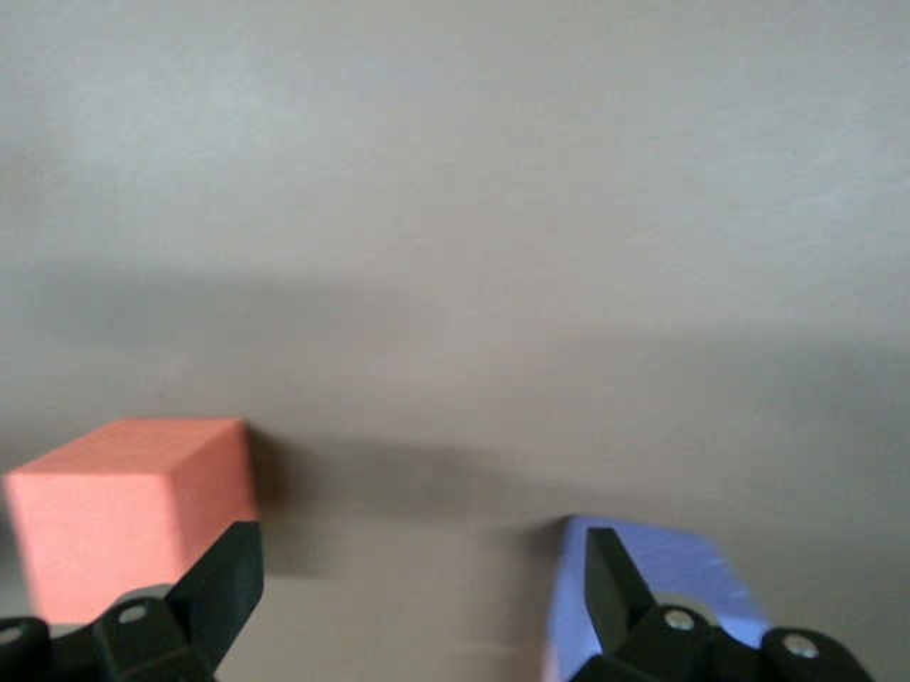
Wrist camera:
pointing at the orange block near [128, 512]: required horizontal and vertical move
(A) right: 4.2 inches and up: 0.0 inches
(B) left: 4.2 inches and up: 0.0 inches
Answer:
(B) left: 4.2 inches and up: 0.0 inches
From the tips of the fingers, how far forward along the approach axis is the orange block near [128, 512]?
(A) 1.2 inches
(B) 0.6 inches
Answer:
(A) 1.2 inches
